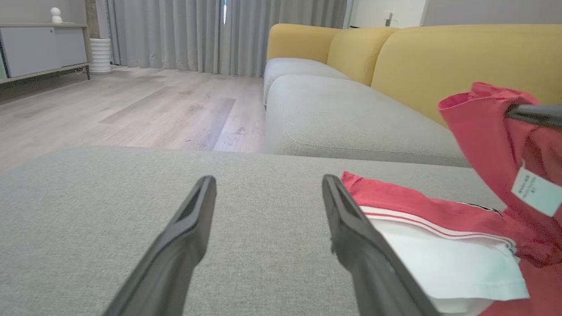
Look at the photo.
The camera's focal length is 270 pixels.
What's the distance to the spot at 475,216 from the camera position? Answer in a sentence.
It's 28 centimeters away.
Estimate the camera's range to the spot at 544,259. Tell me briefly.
Roughly 24 centimeters from the viewpoint.
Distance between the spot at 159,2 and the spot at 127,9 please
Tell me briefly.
Looks like 42 centimeters.
